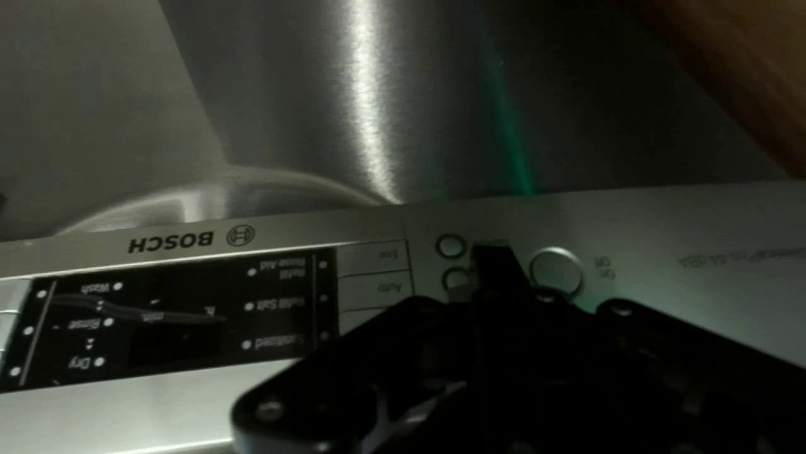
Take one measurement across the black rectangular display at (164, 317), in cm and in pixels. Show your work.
True size ≈ 12.1 cm
Endpoints: (12, 336), (337, 297)
Apparent size = √((337 - 12)² + (336 - 297)²) = 327 px
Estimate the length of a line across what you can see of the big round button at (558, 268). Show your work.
True size ≈ 2.1 cm
Endpoints: (532, 261), (583, 276)
Apparent size = √((583 - 532)² + (276 - 261)²) = 53 px
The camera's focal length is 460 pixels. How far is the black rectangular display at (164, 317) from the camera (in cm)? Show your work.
Depth = focal length · true size / apparent size = 460 · 12.1 / 327 = 17.0 cm
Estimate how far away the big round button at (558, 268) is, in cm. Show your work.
Depth = focal length · true size / apparent size = 460 · 2.1 / 53 = 18.2 cm
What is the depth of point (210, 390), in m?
0.16
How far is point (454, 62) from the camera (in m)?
0.33
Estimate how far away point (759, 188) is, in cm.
22.0
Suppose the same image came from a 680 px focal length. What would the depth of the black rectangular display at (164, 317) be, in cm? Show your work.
Depth = focal length · true size / apparent size = 680 · 12.1 / 327 = 25.2 cm
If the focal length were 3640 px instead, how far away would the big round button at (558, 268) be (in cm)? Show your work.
Depth = focal length · true size / apparent size = 3640 · 2.1 / 53 = 144.2 cm
